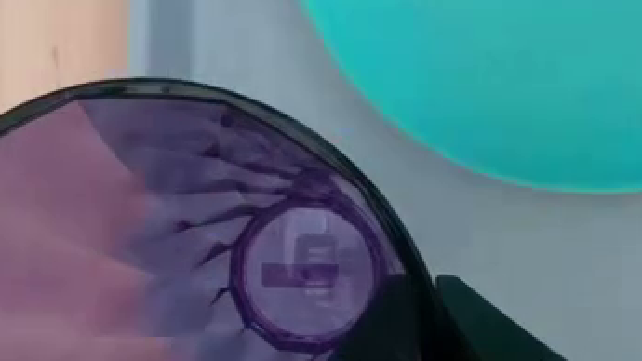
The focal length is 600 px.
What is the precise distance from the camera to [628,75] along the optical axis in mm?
255

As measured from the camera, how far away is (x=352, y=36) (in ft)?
0.87

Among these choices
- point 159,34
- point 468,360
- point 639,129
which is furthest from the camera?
point 159,34

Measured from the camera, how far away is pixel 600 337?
0.896 feet

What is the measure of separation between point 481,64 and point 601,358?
150 millimetres

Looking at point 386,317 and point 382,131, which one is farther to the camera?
point 382,131

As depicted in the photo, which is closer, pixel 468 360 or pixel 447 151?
pixel 468 360

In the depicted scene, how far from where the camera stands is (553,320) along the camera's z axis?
27.6 centimetres

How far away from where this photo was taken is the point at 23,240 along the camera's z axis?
0.390 feet

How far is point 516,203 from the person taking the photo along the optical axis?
27.5 centimetres

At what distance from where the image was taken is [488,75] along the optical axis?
264 millimetres

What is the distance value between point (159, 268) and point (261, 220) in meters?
0.03

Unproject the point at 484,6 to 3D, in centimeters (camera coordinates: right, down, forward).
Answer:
(7.2, -7.6, 26.3)

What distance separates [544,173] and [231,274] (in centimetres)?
16.7

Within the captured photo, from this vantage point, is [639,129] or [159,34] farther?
[159,34]

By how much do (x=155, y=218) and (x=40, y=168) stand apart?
2.6 cm

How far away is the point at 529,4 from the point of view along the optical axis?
0.26 m

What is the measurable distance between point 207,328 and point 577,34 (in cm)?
20.7

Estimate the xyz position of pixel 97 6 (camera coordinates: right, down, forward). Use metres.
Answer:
(-0.107, -0.083, 0.299)

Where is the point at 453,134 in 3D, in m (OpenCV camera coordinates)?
(0.059, -0.020, 0.264)

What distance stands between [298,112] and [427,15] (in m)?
0.07

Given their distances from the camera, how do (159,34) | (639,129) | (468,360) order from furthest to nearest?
1. (159,34)
2. (639,129)
3. (468,360)

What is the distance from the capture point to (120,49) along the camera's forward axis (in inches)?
11.77
